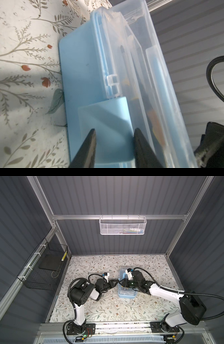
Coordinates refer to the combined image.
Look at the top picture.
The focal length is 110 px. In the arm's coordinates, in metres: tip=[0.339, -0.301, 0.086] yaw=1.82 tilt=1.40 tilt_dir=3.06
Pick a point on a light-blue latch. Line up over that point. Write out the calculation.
Light-blue latch: pixel (110, 115)
Going straight down, the gripper lands at: (113, 136)
Gap right in the image ≈ -0.010 m
Gap up in the image ≈ 0.012 m
Image right, in the arm's axes = (cos(yaw), sin(yaw)) = (cos(1.82), sin(1.82)) = (-0.247, 0.969)
Image up, in the arm's axes = (-sin(yaw), cos(yaw)) = (-0.969, -0.247)
Move = gap right × image right + gap up × image up = -0.010 × (-0.247, 0.969) + 0.012 × (-0.969, -0.247) = (-0.009, -0.013) m
Target = tip + move = (0.339, -0.301) + (-0.009, -0.013) = (0.330, -0.314) m
Length of the move = √((-0.009)² + (-0.013)²) = 0.016 m
Lined up to begin with (within 0.02 m)? 0.016 < 0.02, so yes
